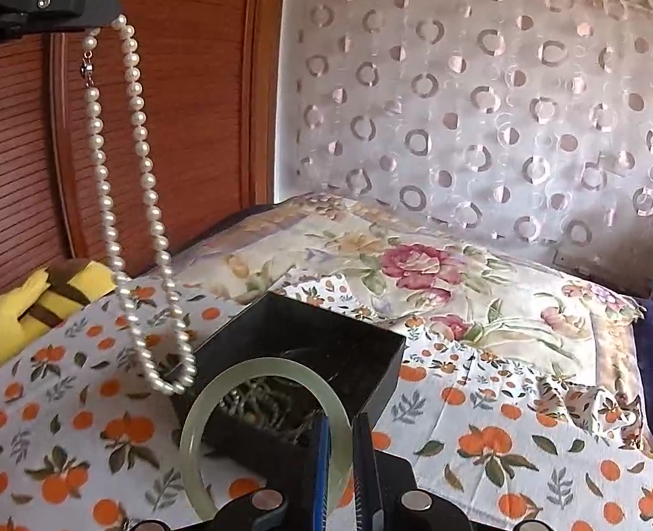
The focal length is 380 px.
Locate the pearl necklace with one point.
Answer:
[139, 212]

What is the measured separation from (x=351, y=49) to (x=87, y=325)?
2054mm

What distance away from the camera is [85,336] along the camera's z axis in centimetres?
35.0

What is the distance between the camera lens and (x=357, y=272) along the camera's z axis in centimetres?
106.4

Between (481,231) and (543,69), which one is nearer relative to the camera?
(543,69)

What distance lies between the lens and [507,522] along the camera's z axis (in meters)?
0.186

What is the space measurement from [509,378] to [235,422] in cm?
66.2

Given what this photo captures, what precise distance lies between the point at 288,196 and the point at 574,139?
1.743 meters

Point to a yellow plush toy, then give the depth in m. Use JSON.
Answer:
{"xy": [16, 317], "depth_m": 0.453}

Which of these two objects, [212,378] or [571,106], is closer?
[212,378]

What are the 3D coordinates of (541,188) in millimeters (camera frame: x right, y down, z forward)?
(1100, -441, 1730)

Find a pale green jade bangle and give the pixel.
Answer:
(220, 403)

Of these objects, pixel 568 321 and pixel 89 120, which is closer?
pixel 89 120

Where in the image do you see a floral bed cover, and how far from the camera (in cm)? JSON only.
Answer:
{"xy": [405, 261], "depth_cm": 115.1}

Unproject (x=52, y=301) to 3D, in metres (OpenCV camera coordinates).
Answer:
(-0.469, 0.039, 0.525)

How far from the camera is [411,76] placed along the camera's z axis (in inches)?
72.12

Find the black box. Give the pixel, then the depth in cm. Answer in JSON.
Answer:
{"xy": [306, 335], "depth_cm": 31.7}

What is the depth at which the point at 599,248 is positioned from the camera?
1.638m

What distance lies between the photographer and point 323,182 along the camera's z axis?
7.608 ft

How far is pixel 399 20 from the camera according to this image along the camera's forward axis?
172.6 cm

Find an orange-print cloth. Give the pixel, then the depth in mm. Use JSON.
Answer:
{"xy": [528, 471], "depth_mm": 221}

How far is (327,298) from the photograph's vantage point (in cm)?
90.7

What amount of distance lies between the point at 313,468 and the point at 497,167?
6.635 feet
